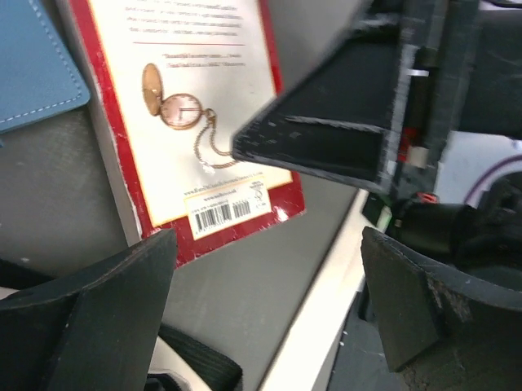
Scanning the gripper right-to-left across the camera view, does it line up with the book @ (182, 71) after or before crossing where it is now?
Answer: After.
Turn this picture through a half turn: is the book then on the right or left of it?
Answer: Right.
